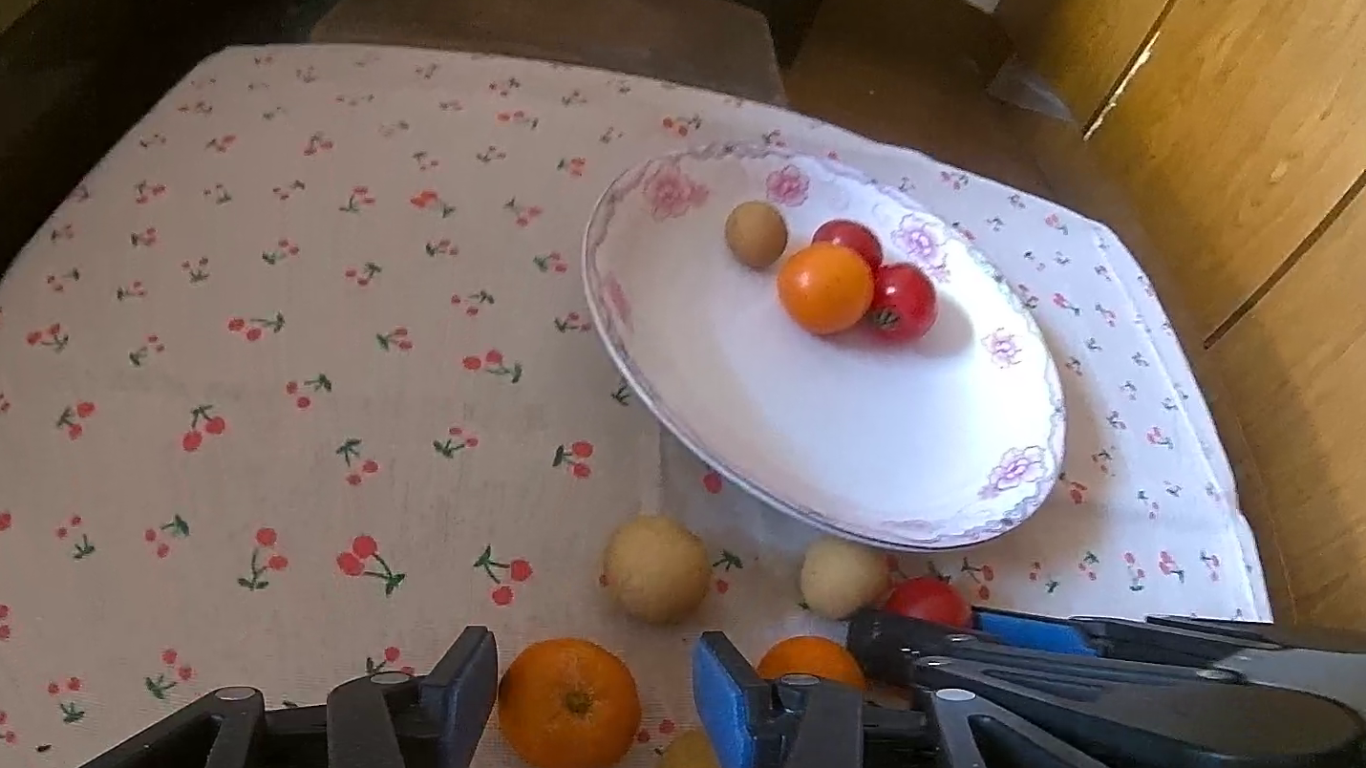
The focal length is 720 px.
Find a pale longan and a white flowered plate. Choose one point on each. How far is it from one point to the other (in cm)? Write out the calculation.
Pale longan: pixel (657, 571), depth ≈ 18.2 cm
White flowered plate: pixel (933, 442), depth ≈ 24.0 cm
Offset in the image plane ≈ 11.3 cm
Depth offset = 24.0 − 18.2 = 5.8 cm
Straight-line distance = √(offset in the image plane² + depth offset²) = √(11.3² + 5.8²) = 12.7 cm
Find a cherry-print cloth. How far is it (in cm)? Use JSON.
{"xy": [291, 408], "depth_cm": 20.3}
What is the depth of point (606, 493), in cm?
21.3
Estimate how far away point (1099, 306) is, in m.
0.325
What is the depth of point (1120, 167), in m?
0.737
